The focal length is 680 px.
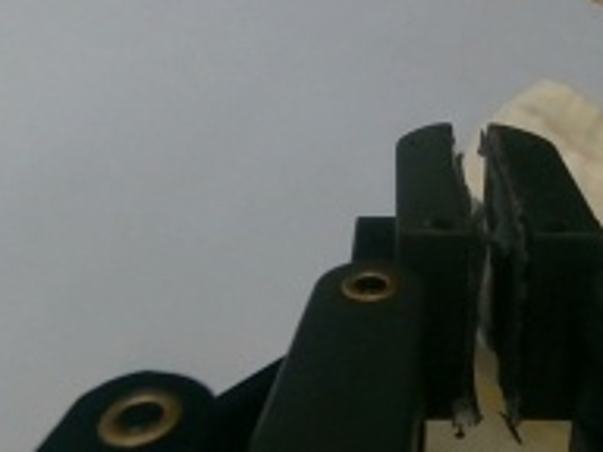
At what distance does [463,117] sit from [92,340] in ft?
0.411

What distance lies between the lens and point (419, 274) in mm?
85

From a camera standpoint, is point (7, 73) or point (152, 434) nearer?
point (152, 434)

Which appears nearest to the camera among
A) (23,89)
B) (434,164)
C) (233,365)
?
(434,164)

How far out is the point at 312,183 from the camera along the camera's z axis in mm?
205

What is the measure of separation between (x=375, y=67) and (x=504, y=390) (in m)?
0.161

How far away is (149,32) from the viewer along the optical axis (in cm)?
24.7

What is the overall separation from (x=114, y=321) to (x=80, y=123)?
71 mm

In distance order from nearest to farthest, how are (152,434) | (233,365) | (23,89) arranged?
1. (152,434)
2. (233,365)
3. (23,89)

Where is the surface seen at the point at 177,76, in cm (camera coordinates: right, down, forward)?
(-3.9, -4.9, 23.4)

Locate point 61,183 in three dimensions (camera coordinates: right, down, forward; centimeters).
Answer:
(-6.8, -1.3, 21.2)

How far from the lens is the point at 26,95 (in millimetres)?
233

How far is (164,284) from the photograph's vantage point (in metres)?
0.190

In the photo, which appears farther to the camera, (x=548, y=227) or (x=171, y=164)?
(x=171, y=164)

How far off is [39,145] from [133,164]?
0.098ft

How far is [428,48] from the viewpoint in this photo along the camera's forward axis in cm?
23.4

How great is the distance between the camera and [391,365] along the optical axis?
0.214 ft

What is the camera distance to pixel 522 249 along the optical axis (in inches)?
3.22

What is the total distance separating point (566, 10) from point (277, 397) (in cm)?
22.7

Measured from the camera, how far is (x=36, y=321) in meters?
0.187

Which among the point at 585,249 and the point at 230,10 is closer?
the point at 585,249

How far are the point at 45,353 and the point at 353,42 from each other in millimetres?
137

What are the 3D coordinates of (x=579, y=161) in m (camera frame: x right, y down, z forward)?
(0.079, -0.018, 0.182)
